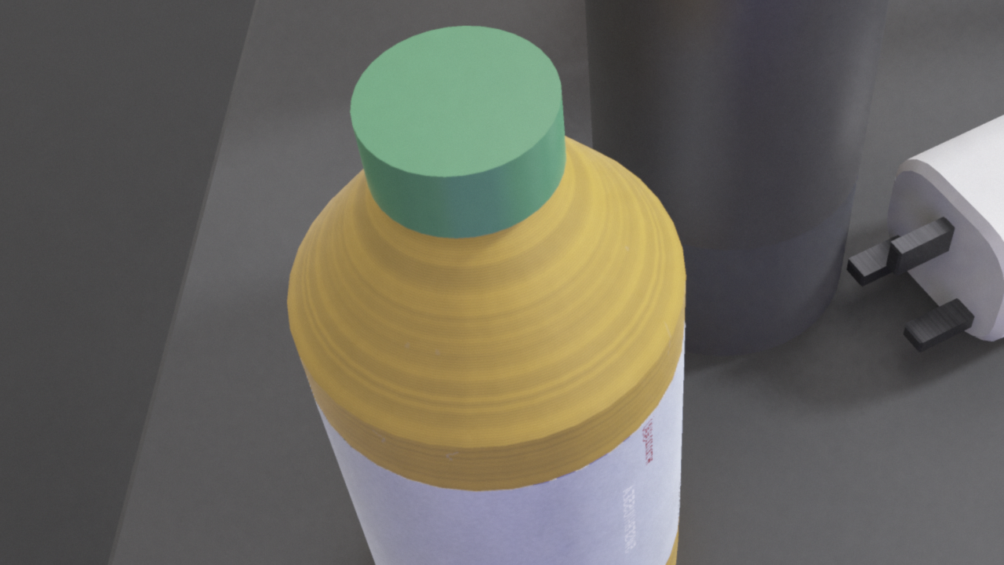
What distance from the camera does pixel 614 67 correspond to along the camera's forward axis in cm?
26.2

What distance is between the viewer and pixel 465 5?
1.325 ft

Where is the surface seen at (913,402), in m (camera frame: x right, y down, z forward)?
(0.094, 0.027, 0.306)

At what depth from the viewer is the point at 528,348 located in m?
0.197

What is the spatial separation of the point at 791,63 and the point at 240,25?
1.600m

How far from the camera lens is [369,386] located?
204 millimetres

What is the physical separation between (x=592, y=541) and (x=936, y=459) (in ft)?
0.336

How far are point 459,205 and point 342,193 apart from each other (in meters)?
0.041

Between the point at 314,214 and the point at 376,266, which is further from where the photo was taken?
the point at 314,214

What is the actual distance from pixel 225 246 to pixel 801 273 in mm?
150

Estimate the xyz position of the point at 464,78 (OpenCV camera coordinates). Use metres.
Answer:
(-0.005, -0.029, 0.191)

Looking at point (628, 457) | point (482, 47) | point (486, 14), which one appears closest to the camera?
point (482, 47)

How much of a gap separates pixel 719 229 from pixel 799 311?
0.042 m

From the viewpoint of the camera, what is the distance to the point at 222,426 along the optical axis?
31.9 centimetres

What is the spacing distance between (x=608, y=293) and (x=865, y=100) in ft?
0.320

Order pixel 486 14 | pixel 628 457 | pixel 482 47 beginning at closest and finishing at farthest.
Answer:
pixel 482 47 < pixel 628 457 < pixel 486 14

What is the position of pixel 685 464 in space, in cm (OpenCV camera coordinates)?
(4.1, 4.1, 30.1)

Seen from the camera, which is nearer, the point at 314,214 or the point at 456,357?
the point at 456,357

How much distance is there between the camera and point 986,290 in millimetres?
297

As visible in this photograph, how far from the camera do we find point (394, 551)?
244 millimetres

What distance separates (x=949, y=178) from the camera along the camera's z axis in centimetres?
29.7

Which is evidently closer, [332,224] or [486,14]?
[332,224]

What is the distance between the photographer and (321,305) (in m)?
0.210
